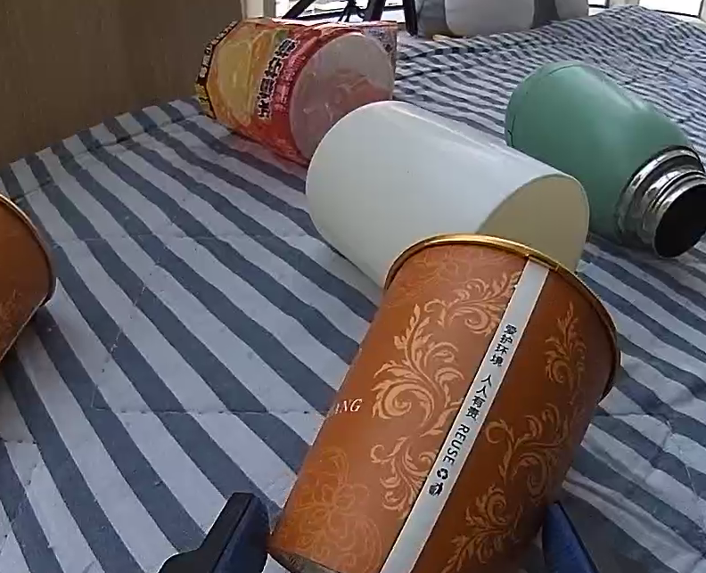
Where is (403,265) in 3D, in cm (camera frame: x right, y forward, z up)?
(1.3, 13.9, 0.5)

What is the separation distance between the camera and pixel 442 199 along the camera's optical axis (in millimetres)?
164

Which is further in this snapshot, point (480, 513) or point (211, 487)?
point (211, 487)

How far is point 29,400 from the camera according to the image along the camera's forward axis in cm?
17.4

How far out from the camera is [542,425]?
105 millimetres

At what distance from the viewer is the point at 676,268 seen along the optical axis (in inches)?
9.52

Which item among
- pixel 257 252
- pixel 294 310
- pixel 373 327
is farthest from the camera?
pixel 257 252

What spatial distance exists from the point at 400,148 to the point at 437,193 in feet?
0.096

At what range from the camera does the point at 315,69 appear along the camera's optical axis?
0.263 metres

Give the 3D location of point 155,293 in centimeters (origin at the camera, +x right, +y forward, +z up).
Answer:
(-8.3, 22.1, -0.1)

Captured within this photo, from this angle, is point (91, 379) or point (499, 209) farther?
point (91, 379)

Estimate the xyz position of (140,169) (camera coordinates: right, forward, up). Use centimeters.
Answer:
(-12.7, 30.6, 7.2)

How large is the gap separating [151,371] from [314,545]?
113mm

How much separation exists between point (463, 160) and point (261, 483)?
11.7 cm

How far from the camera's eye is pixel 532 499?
0.335 feet

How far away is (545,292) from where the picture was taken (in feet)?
0.377

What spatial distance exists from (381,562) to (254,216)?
0.200 m

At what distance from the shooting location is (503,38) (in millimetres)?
568

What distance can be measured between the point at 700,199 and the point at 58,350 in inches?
11.22

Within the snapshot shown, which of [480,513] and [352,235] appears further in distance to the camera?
[352,235]

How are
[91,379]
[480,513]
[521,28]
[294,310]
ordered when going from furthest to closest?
1. [521,28]
2. [294,310]
3. [91,379]
4. [480,513]

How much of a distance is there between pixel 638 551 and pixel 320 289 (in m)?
0.152

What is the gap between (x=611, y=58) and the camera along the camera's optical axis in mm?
586
